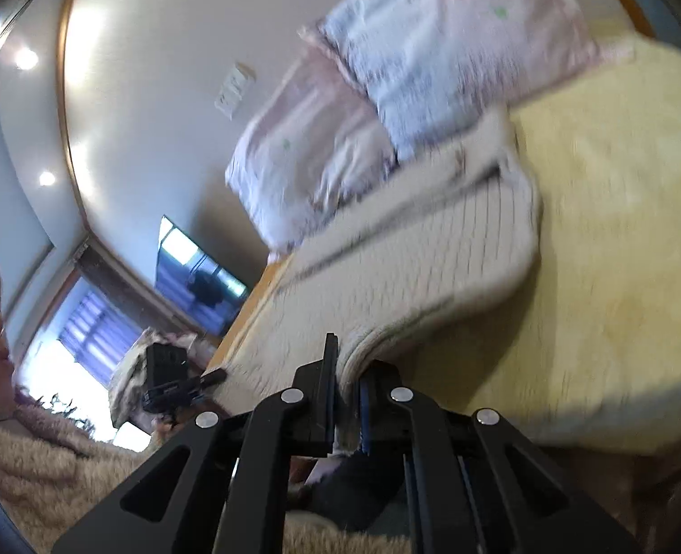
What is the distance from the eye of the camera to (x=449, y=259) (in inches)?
8.32

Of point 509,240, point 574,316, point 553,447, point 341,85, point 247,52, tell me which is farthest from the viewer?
point 247,52

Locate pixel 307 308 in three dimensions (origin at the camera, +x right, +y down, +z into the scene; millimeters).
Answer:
(-47, 44, 389)

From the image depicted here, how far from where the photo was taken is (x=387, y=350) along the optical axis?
3.72 inches

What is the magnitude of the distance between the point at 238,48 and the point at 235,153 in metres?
0.314

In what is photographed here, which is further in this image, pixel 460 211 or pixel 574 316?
pixel 460 211

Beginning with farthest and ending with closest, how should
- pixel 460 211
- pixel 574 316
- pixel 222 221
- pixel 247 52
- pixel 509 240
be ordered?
1. pixel 222 221
2. pixel 247 52
3. pixel 460 211
4. pixel 509 240
5. pixel 574 316

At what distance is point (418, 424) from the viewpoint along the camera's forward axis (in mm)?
62

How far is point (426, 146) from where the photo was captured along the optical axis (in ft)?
1.344

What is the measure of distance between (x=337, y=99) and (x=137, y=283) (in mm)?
3490

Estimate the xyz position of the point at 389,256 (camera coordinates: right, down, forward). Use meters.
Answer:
(0.054, -0.022, 0.301)

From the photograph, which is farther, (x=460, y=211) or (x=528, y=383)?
(x=460, y=211)

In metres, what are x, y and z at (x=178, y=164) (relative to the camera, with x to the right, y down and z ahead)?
(-0.677, -0.461, 0.943)

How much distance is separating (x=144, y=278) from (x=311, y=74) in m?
3.031

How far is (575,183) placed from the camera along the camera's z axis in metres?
0.146

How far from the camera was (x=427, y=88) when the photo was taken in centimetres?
34.1

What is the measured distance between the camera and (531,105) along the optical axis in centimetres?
25.7

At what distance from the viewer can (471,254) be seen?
0.194m

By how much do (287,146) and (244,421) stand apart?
59.8cm

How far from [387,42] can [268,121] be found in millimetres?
326

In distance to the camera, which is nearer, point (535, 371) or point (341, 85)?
point (535, 371)

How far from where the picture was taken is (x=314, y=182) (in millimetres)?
600

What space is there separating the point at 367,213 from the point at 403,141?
14.5 cm
